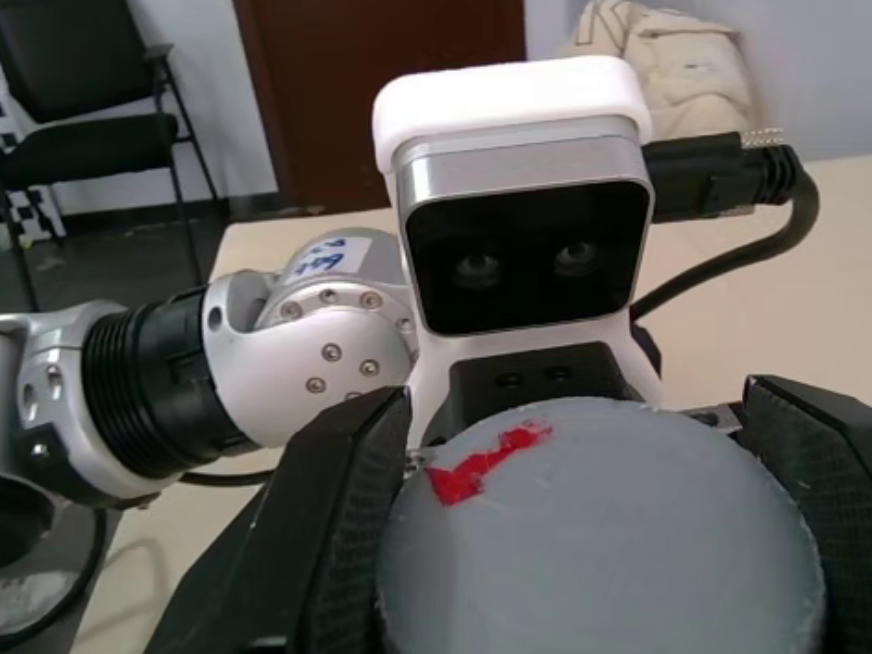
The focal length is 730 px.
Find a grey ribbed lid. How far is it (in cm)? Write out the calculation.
Position in the image: (602, 621)
Opposite edges: (380, 592), (822, 592)
Span in the image = 822 - 380 = 442 px
True span: about 4.4 cm
Depth = focal length * true span / span in the image = 730 * 4.4 / 442 = 7.3 cm
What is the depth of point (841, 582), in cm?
7.2
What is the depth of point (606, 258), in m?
0.134
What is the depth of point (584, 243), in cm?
12.9
